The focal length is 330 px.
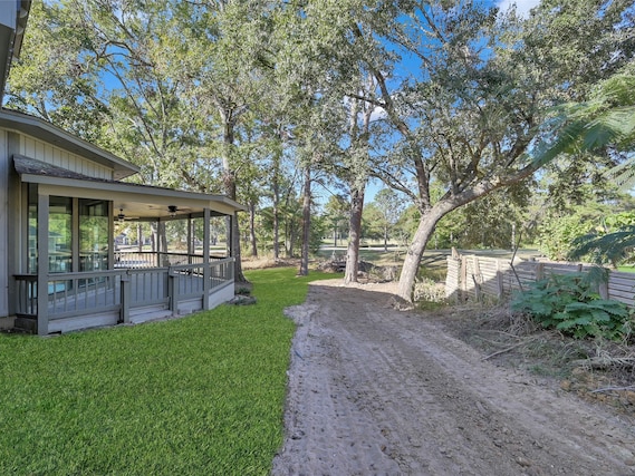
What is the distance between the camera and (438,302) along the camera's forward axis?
1029 cm

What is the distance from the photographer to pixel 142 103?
16544 millimetres

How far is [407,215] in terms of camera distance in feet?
95.6

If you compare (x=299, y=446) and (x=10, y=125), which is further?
(x=10, y=125)

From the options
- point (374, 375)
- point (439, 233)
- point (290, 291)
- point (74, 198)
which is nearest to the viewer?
point (374, 375)

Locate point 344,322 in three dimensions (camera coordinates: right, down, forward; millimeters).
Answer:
(648, 2078, 7982)

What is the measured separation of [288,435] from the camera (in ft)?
10.3

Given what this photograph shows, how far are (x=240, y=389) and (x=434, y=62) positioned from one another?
8918 mm

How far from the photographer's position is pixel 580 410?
3.69 meters

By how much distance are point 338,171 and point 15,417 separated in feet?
31.9

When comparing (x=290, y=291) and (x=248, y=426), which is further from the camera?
(x=290, y=291)

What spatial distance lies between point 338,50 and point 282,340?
737 centimetres

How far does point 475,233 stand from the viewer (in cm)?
2600

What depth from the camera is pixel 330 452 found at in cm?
293

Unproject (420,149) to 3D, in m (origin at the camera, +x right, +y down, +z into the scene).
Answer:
(2.94, -2.53, 9.41)

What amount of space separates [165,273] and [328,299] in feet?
17.4

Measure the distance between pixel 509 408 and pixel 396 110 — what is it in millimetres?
8048

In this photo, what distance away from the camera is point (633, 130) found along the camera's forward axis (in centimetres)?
191

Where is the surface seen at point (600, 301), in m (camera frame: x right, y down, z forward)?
(4.51, 1.01, 5.29)

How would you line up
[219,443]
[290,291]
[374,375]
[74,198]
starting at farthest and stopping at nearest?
[290,291] > [74,198] > [374,375] > [219,443]

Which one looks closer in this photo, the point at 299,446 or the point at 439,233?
the point at 299,446

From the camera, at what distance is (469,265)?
9.66 metres

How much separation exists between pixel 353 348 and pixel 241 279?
9.22 metres
